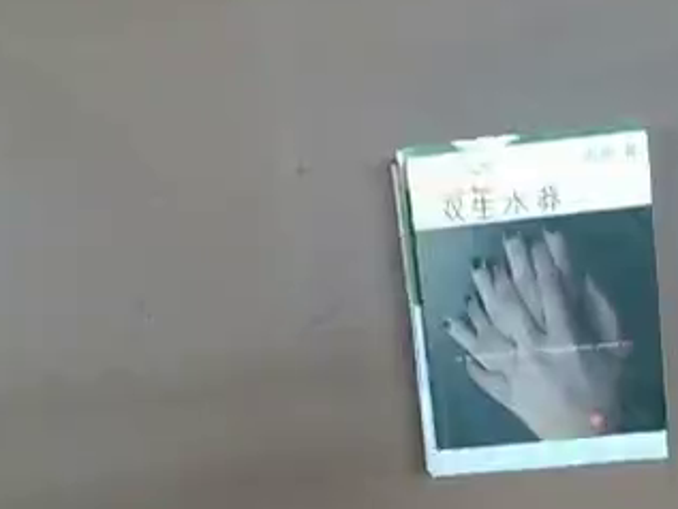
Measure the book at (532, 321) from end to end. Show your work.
Real size ≈ 23.9 cm
Edges: (518, 134), (544, 467)
Apparent size = sqrt((544 - 518)^2 + (467 - 134)^2) = 334 px
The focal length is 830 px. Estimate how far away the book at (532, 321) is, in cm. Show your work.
Depth = focal length * real size / apparent size = 830 * 23.9 / 334 = 59.4 cm
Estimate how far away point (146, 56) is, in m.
0.631
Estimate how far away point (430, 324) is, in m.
0.596
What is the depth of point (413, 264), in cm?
59.9
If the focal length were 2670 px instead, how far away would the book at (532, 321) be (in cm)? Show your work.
Depth = focal length * real size / apparent size = 2670 * 23.9 / 334 = 191.1 cm
